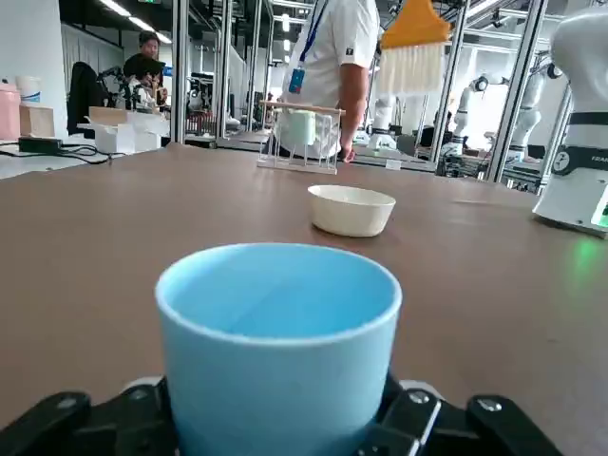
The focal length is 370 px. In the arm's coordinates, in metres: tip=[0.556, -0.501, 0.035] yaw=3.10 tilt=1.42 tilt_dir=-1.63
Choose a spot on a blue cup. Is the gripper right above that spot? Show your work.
Blue cup: pixel (279, 330)
Spot straight below the gripper: (278, 426)
Error right in the picture ≈ -0.003 m
Error up in the picture ≈ -0.012 m, ignoring height (the point only appears above the landing spot because of the viewpoint)
Picture right, in the arm's axes = (cos(yaw), sin(yaw)) = (cos(3.10), sin(3.10)) = (-0.999, 0.042)
Picture up, in the arm's axes = (-sin(yaw), cos(yaw)) = (-0.042, -0.999)
Move = error right × picture right + error up × picture up = -0.003 × (-0.999, 0.042) + (-0.012) × (-0.042, -0.999) = (0.004, 0.012) m
New position = tip + move = (0.556, -0.501) + (0.004, 0.012) = (0.560, -0.489) m
Distance to move = √(0.004² + 0.012²) = 0.013 m
Lined up (within 0.02 m)? 0.013 < 0.02, so yes
